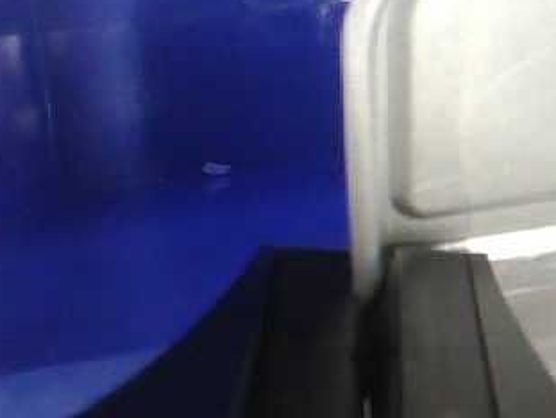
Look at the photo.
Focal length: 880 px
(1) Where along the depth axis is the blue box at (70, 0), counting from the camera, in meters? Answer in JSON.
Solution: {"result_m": 0.319}
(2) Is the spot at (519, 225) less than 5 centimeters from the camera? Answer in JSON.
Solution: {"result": false}
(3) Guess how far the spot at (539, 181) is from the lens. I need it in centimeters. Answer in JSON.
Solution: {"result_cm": 12.7}
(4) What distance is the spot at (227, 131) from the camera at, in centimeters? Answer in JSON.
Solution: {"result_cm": 33.0}
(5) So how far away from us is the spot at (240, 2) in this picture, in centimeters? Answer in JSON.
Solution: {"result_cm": 32.2}
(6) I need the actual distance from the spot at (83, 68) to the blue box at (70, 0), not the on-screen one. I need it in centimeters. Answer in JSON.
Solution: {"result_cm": 2.5}
